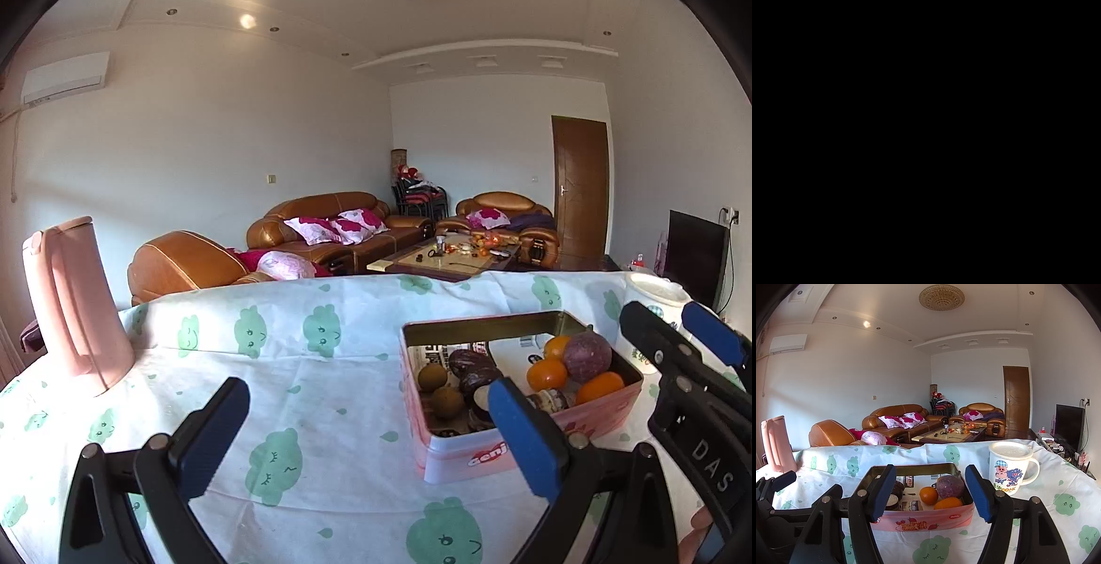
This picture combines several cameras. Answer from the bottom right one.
- Estimate how far from the lens the point at 896,403 is. (in cm) Leave out the unit.
= 336
- What is the distance between the camera and the orange at 928,495, in cm? Leave out the unit.
= 22
- What's the as-the-crow-flies distance from the point at 937,351 to the tin at 928,521, in cm? Leave out the unit.
= 496
- Which is the far one, the lidded white cartoon mug at 1010,467 or the tin at 928,521?
= lidded white cartoon mug
- Is the purple fruit at 950,486 nearer to the point the photo was taken from than the point at 983,385?
= Yes.
- What distance is the point at 1019,525 from the camera at, in cm? Leave out the unit.
= 14
- Please tell me the depth of the point at 957,419 as seen from the camera. (in cm) Leave out the unit.
= 351
- Compute the depth of the point at 937,351 in camera coordinates. (in cm) Leave out the unit.
= 408
